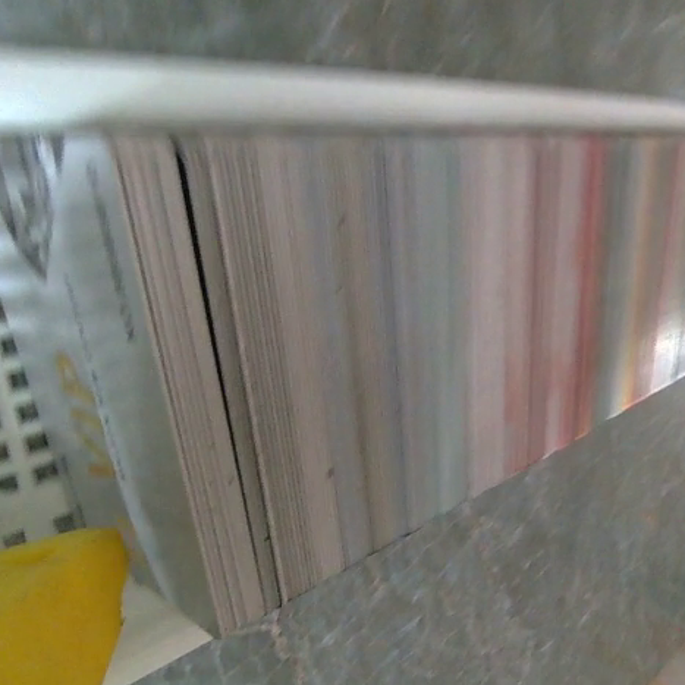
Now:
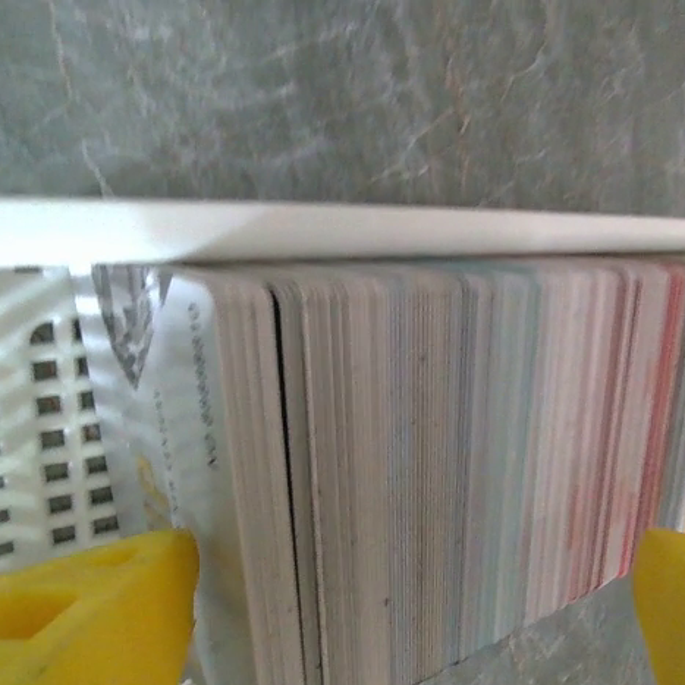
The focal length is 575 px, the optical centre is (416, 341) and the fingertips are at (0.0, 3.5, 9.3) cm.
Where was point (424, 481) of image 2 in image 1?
[356, 351]
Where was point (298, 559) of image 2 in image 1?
[233, 432]
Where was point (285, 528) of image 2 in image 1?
[216, 398]
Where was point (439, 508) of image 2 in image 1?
[373, 378]
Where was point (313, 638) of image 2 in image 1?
[258, 512]
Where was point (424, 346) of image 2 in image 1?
[342, 209]
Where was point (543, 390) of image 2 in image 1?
[468, 259]
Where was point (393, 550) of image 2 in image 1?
[331, 421]
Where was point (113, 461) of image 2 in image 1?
[33, 374]
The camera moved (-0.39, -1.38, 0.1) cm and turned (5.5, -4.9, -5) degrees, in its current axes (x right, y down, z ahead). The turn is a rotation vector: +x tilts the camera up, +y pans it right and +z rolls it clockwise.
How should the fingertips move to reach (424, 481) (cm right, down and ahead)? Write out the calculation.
Same point in image 1: (356, 351)
Lens distortion: small
Corrected for the turn = (356, 351) rotated by (-5.5, 4.9, 5) degrees = (402, 403)
Parallax in y = 403 - 481 = -78 px
Pixels from centre = 403 - 341 = 62 px
Depth = (focal length · move down - pixels from centre · move ahead) / parallax = (575 · (-1.38) - 62 · 0.1) / (-78) = (-793.5 - 6.2) / (-78) = -799.7 / (-78) = 10.3 cm
Right of the camera = (x - centre x) · depth / focal length = (424 - 416) · 10.3 / 575 = 0.1 cm
Down from the camera = (y - centre y) · depth / focal length = (481 - 341) · 10.3 / 575 = 2.5 cm
Offset = (right, down, depth) - fingertips = (0.1, 2.5, 10.3) - (0.0, 3.5, 9.3) = (0.1, -1.0, 1.0) cm
Would closing now pinch that exact spot? maybe
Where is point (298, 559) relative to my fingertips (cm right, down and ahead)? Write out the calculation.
Same point in image 1: (233, 432)
Lens distortion: small
Corrected for the turn = (233, 432) rotated by (-5.5, 4.9, 5) degrees = (273, 472)
Parallax in y = 472 - 559 = -87 px
Pixels from centre = 472 - 341 = 131 px
Depth = (focal length · move down - pixels from centre · move ahead) / parallax = (575 · (-1.38) - 131 · 0.1) / (-87) = (-793.5 - 13.1) / (-87) = -806.6 / (-87) = 9.3 cm
Right of the camera = (x - centre x) · depth / focal length = (298 - 416) · 9.3 / 575 = -1.9 cm
Down from the camera = (y - centre y) · depth / focal length = (559 - 341) · 9.3 / 575 = 3.5 cm
Offset = (right, down, depth) - fingertips = (-1.9, 3.5, 9.3) - (0.0, 3.5, 9.3) = (-1.9, 0.0, 0.0) cm
Would closing now pinch that exact spot? yes
